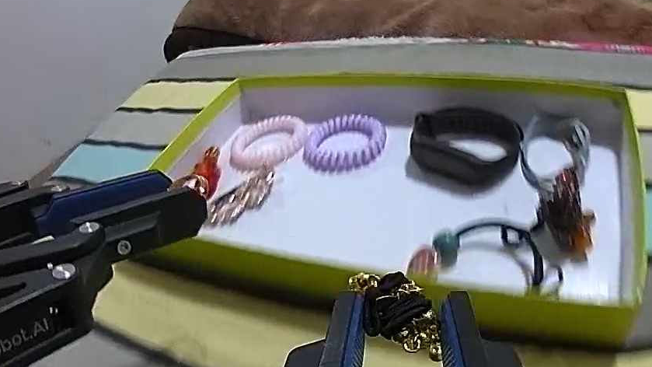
What depth would a depth sensor at the camera report for the black wristband at [433, 154]?
Answer:
26.4 cm
What's the z-distance of the green bead at [446, 242] from the camera?
Answer:
22.0 cm
Planning a pinch grasp on the black wristband at [433, 154]: how wide is it?
Answer:
6.2 cm
